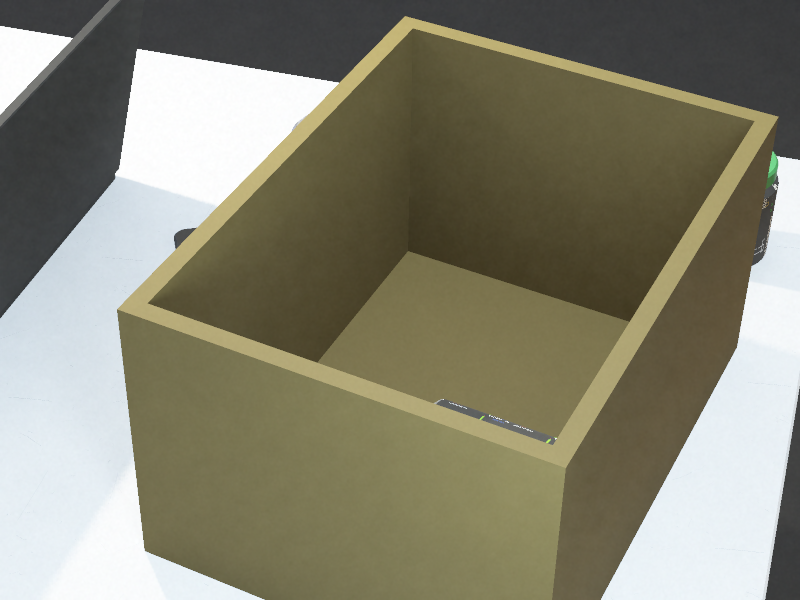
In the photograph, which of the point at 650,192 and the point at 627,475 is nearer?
the point at 627,475

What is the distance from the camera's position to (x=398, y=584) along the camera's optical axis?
1.121 metres

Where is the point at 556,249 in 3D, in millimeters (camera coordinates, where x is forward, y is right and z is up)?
(1416, 126, 41)

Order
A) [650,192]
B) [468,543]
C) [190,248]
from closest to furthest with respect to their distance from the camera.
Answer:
[468,543]
[190,248]
[650,192]

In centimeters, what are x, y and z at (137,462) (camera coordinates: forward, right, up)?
(117.4, -17.5, -10.8)

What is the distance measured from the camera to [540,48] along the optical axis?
2.988 metres

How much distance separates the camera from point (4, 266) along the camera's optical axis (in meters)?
1.379

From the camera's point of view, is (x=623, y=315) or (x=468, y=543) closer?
(x=468, y=543)

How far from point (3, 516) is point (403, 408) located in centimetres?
37.6

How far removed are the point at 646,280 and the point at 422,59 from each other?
0.248 m

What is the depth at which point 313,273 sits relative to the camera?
4.334 feet

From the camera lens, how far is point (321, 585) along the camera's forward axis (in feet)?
3.803

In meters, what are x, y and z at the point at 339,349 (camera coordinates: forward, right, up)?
(1.394, -0.048, -0.039)

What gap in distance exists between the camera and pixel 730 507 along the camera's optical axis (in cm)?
127.1

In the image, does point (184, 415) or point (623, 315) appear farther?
point (623, 315)

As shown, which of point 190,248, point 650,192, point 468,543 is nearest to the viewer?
point 468,543

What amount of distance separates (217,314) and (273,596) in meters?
0.194

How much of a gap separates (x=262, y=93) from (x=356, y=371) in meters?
0.410

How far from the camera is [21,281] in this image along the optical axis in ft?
4.705

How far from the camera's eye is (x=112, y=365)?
1380 millimetres

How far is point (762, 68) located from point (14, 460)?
1943mm

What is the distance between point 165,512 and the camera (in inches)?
46.94

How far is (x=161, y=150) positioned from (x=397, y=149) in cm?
29.9
